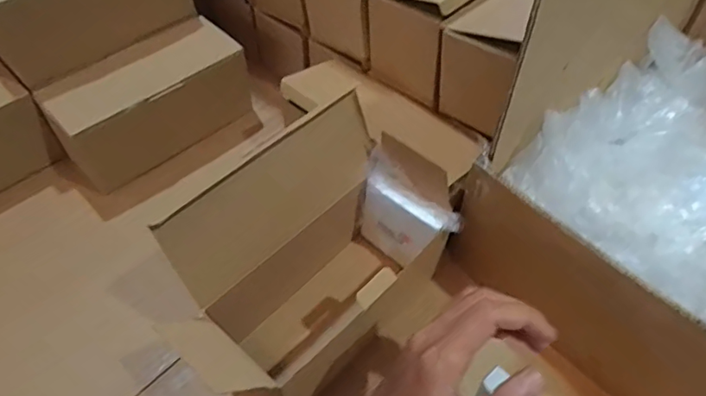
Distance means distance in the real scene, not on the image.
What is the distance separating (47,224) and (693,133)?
64.9cm

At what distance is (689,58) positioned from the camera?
0.53 m

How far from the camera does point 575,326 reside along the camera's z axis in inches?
17.72

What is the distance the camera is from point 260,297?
1.650ft

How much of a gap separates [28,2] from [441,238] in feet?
1.56

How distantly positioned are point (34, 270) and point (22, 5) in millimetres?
273

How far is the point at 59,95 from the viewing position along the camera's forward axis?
56.8cm

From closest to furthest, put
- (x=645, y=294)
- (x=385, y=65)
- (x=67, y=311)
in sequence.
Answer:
(x=645, y=294), (x=67, y=311), (x=385, y=65)

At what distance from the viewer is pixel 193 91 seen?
1.982ft

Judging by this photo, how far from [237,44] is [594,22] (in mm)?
383

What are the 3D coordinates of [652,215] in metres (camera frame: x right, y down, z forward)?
(0.250, 0.014, 0.446)

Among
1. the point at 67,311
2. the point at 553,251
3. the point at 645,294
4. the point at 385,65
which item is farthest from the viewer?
the point at 385,65

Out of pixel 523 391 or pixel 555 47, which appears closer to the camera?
pixel 523 391

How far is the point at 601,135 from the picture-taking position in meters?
0.46

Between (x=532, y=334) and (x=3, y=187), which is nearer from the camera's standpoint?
(x=532, y=334)

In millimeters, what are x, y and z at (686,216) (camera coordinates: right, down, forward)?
(279, 15, 447)

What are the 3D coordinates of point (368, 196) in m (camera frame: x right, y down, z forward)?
(0.014, -0.002, 0.498)

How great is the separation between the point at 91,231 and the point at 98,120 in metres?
0.12

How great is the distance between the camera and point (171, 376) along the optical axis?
0.48 metres

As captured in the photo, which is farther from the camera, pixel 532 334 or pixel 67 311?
pixel 67 311

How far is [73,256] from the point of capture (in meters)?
0.56

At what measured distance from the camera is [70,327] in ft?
1.70

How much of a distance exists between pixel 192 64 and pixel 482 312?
43.8 centimetres
